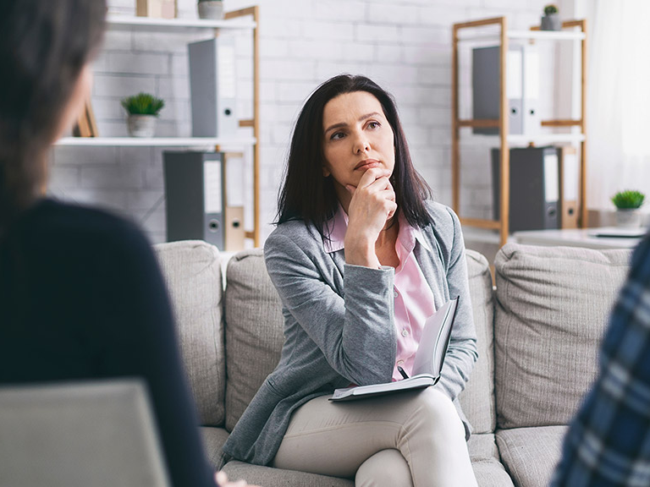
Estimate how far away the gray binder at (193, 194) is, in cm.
312.3
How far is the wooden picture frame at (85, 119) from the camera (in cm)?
299.8
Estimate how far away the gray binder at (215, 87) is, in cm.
311.1
